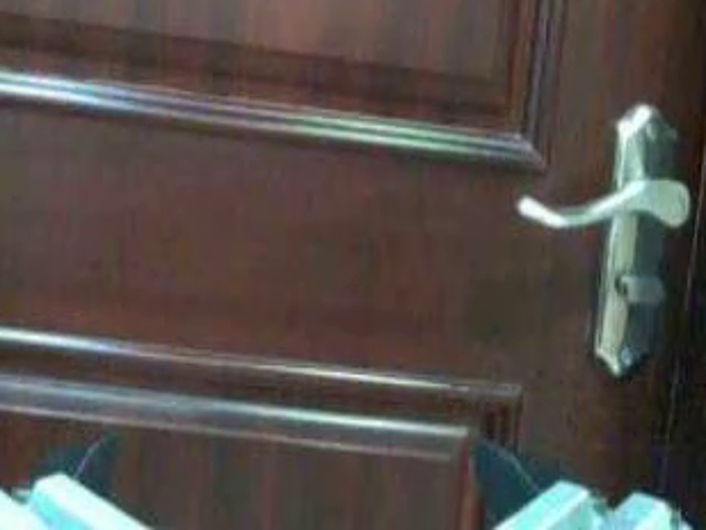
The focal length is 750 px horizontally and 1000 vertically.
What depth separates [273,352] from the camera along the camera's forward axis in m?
0.52

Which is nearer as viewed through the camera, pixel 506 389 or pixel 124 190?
pixel 124 190

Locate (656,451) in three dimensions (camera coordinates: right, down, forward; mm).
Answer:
(213, 99, 570)

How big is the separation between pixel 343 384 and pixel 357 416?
0.02m

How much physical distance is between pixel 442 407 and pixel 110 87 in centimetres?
28.4

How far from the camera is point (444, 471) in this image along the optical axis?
0.55 meters

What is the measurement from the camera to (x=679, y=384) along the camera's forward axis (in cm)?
55.5

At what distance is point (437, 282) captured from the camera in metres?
0.53

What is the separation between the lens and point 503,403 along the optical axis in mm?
553

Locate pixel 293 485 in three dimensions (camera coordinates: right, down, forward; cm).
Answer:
(-4.5, 11.7, 53.7)

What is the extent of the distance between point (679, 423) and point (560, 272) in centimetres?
11.1

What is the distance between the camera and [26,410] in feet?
1.64

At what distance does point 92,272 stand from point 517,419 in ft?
1.01

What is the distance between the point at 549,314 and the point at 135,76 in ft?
1.02

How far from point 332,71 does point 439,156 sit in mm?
86

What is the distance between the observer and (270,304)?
0.52 metres

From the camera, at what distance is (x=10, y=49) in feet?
1.53

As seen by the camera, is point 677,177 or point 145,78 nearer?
point 145,78

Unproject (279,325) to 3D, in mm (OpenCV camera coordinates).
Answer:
(-53, 31, 520)

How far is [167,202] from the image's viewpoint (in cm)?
49.6
